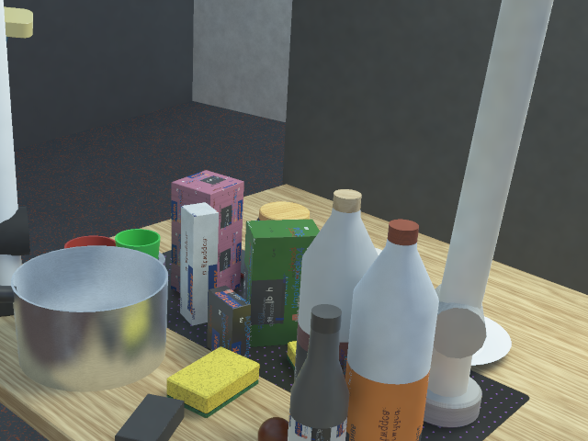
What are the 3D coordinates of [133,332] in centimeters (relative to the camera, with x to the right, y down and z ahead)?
(-20.2, 14.1, 110.2)

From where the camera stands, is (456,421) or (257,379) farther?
(257,379)

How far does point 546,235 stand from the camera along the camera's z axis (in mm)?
1474

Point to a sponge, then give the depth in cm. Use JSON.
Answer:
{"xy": [213, 381], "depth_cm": 108.7}

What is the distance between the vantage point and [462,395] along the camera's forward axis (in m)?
1.078

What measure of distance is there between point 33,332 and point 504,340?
25.71 inches

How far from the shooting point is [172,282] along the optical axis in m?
1.375

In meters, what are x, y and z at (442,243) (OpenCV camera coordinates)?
(0.278, 0.044, 1.618)

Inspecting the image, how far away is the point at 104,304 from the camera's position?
127.4 centimetres

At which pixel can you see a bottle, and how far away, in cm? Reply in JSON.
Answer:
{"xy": [321, 383], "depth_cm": 85.5}

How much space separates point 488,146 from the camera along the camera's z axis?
95.3 cm

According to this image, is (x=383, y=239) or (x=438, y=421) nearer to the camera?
(x=438, y=421)

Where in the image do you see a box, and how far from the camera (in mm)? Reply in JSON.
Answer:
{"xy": [228, 321], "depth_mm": 1158}

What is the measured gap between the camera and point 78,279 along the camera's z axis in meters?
1.252

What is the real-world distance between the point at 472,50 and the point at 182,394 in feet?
2.592

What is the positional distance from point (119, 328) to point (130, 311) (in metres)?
0.024

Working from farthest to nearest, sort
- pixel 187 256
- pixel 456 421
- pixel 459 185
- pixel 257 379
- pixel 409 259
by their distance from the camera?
pixel 459 185, pixel 187 256, pixel 257 379, pixel 456 421, pixel 409 259

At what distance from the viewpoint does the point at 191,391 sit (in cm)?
106.7

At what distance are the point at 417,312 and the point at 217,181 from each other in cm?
55.6

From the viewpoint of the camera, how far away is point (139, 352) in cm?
112.1
